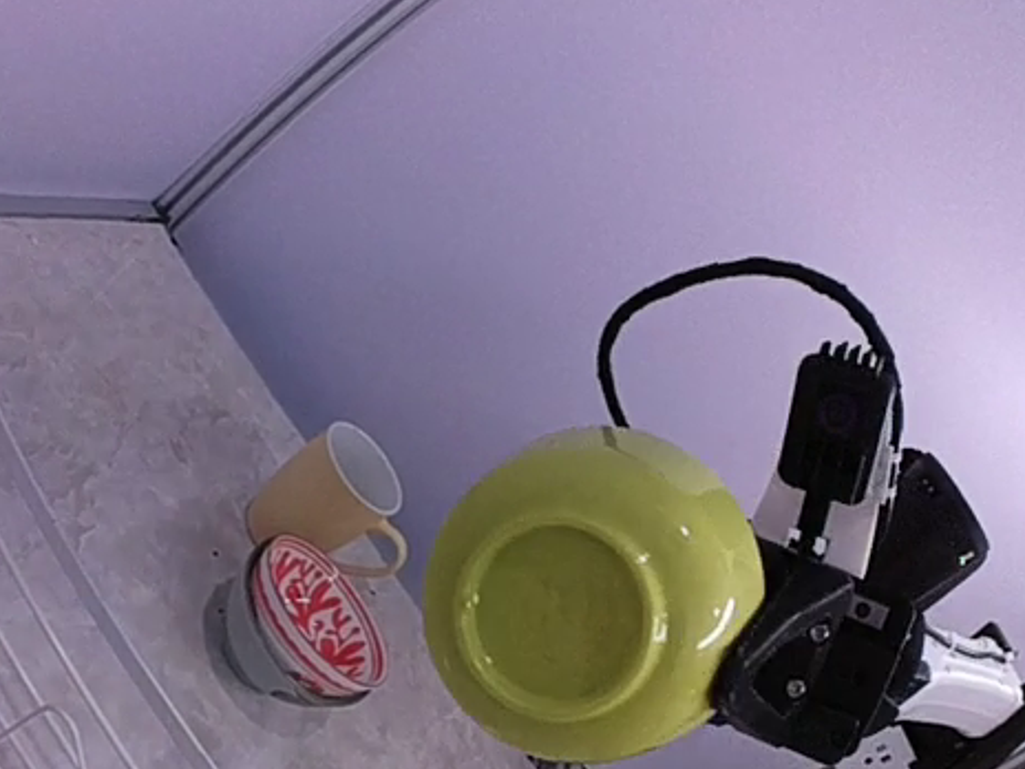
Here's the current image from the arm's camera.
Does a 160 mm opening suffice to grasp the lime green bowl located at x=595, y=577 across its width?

yes

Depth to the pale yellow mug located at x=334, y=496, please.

551 mm

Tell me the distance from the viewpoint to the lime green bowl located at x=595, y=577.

203 mm

